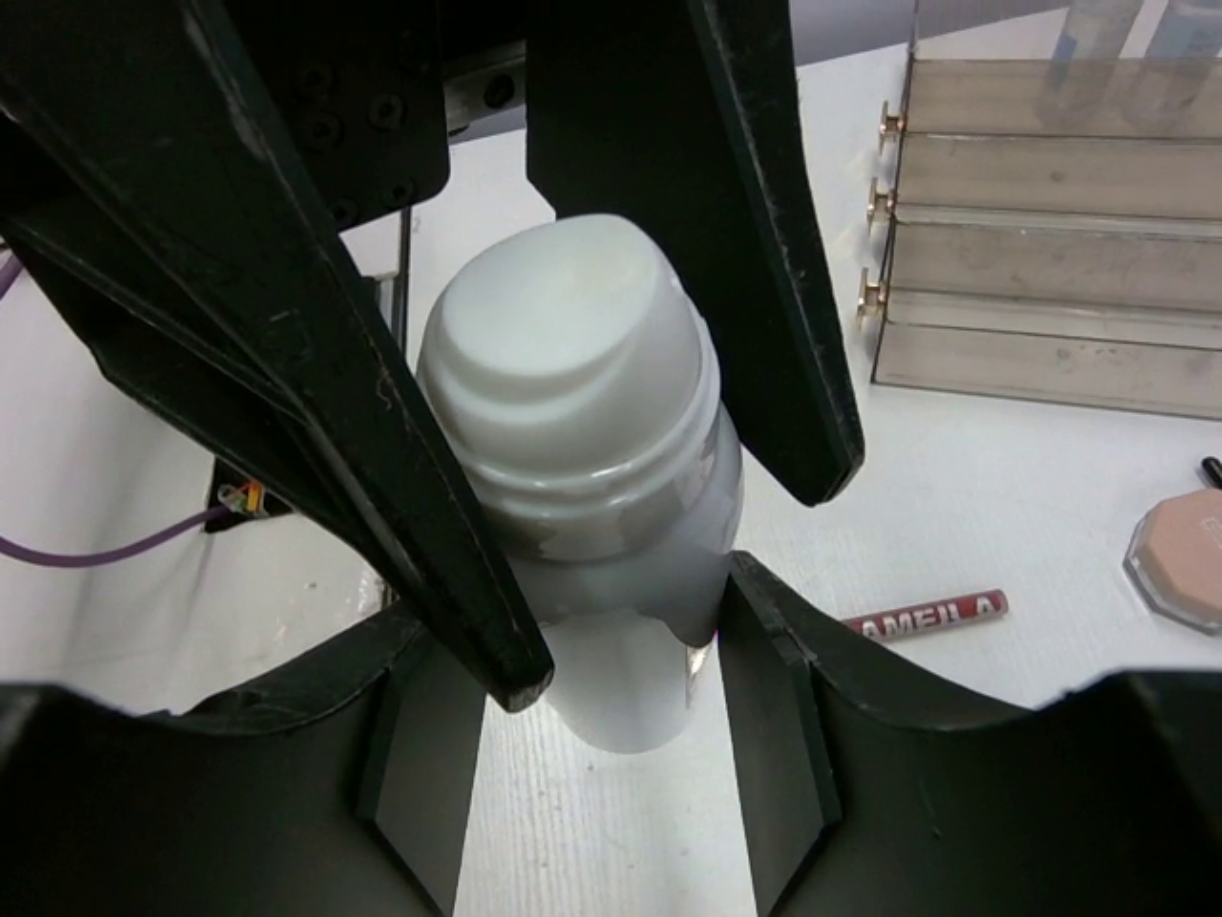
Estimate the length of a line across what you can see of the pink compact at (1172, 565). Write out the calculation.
Actual size ≈ 6.0 cm
Edges: (1172, 497), (1172, 619)
Apparent size = 619 − 497 = 122 px
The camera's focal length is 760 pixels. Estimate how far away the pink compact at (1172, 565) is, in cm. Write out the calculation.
Depth = focal length × actual size / apparent size = 760 × 6.0 / 122 = 37.4 cm
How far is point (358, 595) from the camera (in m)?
0.452
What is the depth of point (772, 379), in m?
0.101
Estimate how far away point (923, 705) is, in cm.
6.9
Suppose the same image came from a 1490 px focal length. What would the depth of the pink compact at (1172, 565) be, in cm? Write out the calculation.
Depth = focal length × actual size / apparent size = 1490 × 6.0 / 122 = 73.3 cm
